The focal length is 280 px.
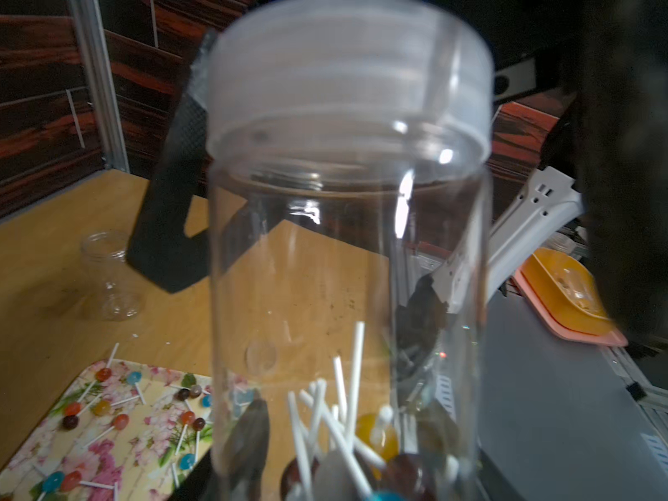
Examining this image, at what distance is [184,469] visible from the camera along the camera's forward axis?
1.006 ft

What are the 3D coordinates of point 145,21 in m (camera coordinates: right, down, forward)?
(-0.365, -0.416, 0.555)

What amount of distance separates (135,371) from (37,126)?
1.615 ft

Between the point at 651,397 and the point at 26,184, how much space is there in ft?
4.142

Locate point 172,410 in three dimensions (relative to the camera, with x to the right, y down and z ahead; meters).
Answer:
(-0.198, 0.184, 0.345)

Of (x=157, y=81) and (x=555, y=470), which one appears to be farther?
(x=157, y=81)

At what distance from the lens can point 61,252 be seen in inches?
18.70

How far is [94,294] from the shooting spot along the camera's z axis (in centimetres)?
43.4

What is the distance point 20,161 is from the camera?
1.694 feet

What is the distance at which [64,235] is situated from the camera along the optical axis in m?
0.501

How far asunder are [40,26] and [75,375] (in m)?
0.562

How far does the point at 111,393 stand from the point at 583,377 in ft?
2.679

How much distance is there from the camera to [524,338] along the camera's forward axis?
0.603 meters

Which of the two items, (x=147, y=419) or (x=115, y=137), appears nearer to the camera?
(x=147, y=419)

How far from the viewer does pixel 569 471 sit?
408 mm

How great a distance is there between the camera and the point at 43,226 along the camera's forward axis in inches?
19.78

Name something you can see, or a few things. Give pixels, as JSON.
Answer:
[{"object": "clear jar", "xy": [344, 260]}]

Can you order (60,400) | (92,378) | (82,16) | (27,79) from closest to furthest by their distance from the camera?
1. (60,400)
2. (92,378)
3. (27,79)
4. (82,16)
